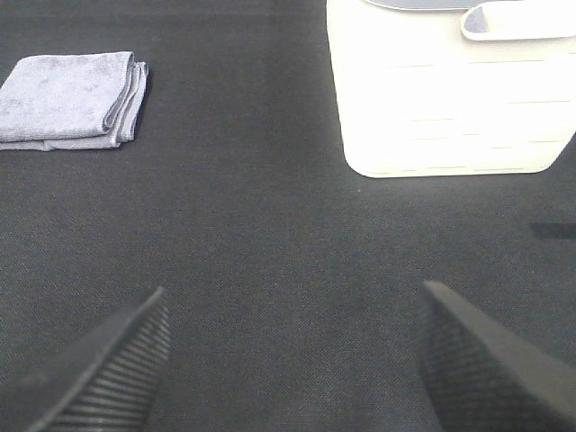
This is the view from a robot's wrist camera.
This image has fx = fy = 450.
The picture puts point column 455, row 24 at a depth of thirty-two centimetres.
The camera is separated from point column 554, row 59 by thirty-four centimetres.
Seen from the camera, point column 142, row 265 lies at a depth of forty-one centimetres.
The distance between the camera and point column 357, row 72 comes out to thirty-seven centimetres.
